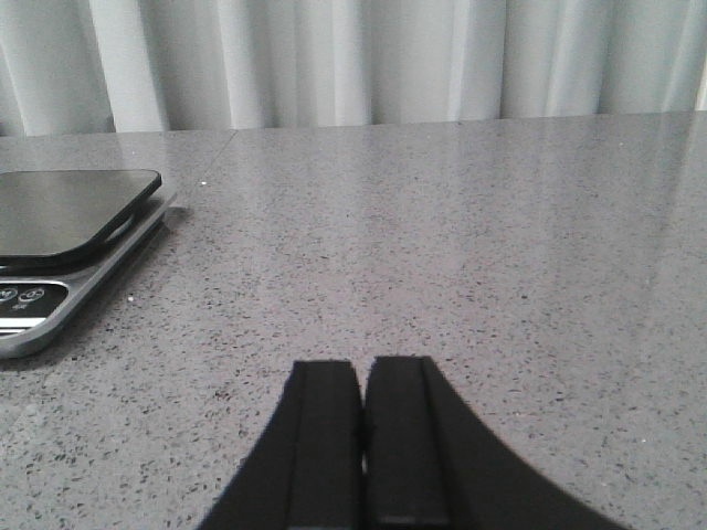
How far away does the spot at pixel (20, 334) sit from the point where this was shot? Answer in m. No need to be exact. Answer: 0.25 m
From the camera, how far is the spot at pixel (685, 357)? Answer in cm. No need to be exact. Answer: 25 cm
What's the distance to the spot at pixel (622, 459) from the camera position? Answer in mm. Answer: 203 mm
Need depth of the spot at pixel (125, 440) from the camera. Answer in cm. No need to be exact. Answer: 22 cm
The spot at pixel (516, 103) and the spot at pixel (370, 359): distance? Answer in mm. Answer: 534 mm
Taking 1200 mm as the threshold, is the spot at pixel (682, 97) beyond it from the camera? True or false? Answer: false
